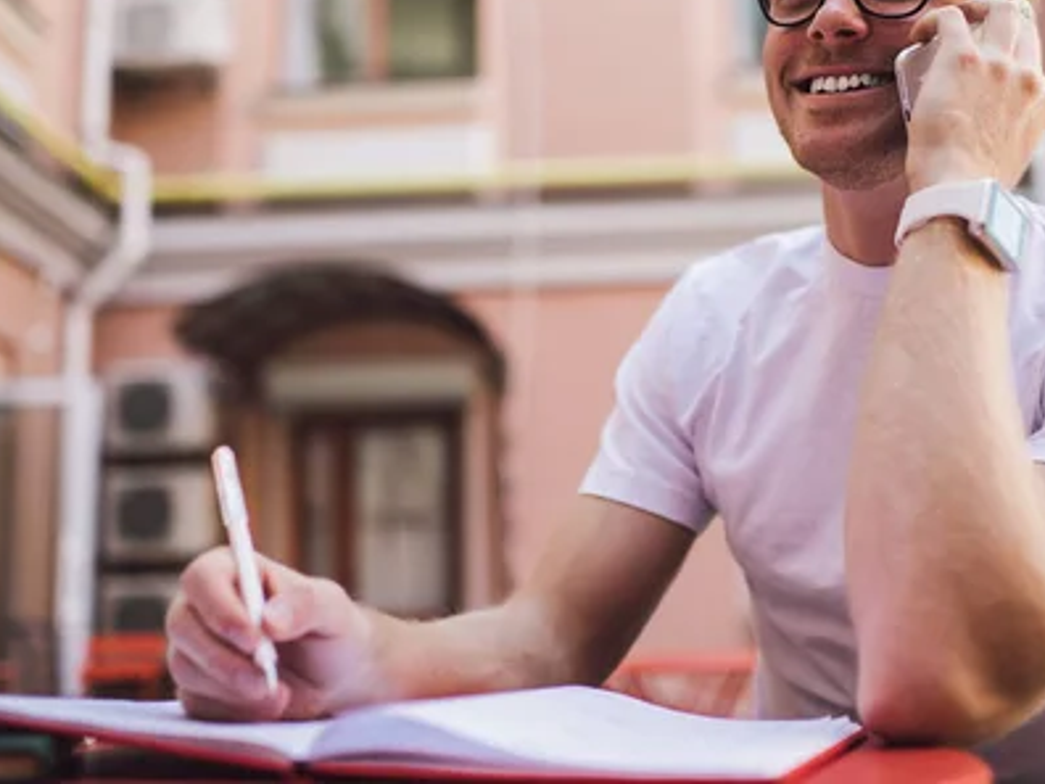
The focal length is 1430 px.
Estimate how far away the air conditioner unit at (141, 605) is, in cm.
428.1
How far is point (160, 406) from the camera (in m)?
4.484
